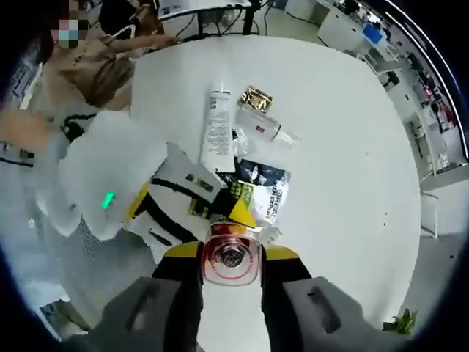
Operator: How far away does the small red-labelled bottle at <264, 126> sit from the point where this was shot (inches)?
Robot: 10.4 in
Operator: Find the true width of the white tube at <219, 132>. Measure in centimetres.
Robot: 5.2 cm
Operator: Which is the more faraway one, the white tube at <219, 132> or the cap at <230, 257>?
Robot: the white tube
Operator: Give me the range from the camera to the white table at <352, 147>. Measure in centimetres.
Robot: 30.8 cm
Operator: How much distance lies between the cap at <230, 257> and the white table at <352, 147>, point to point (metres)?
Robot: 0.398 m
